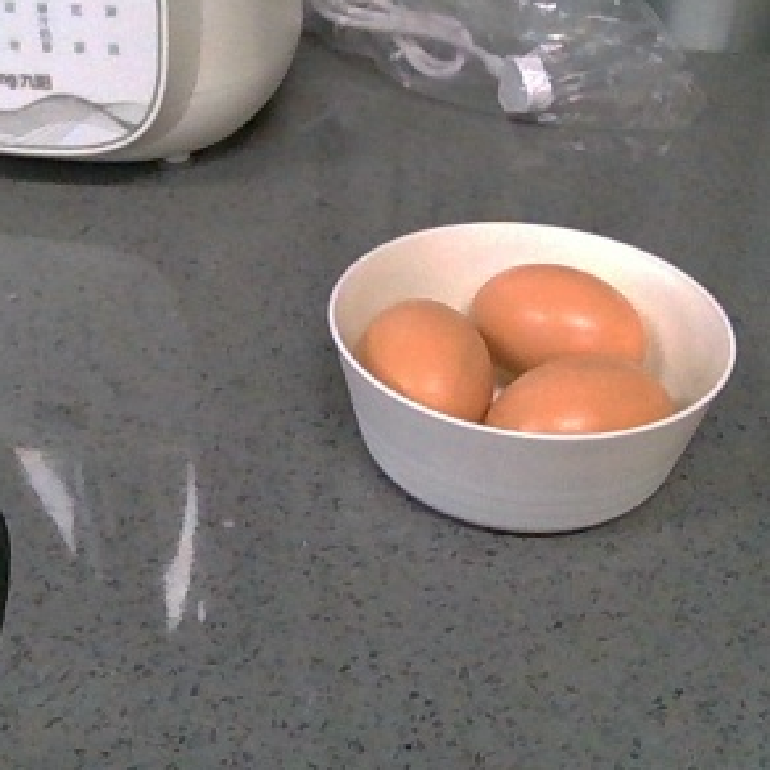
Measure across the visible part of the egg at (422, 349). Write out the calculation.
Real size ≈ 4.1 cm
Endpoints: (372, 324), (495, 386)
Size in the image = sqrt((495 - 372)^2 + (386 - 324)^2) = 138 px
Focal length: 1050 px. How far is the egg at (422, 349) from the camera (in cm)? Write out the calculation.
Distance = focal length * real size / size in the image = 1050 * 4.1 / 138 = 31.2 cm
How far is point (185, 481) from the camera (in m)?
0.318
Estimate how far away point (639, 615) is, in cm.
27.5
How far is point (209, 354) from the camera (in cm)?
37.8
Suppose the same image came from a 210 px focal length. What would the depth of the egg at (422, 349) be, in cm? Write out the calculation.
Distance = focal length * real size / size in the image = 210 * 4.1 / 138 = 6.2 cm
